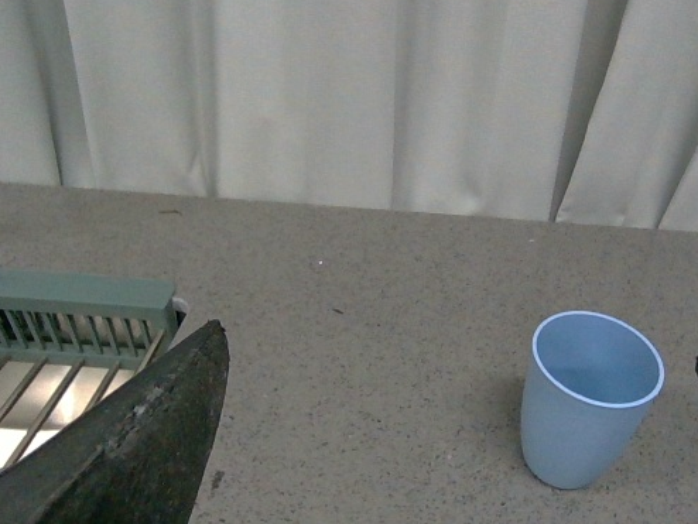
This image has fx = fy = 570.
For my lab report, what is the width of the blue cup? Reply in plain English.
7 centimetres wide.

How much does the blue cup measure along its longest side? Reply in plain English.
Roughly 11 centimetres at its longest.

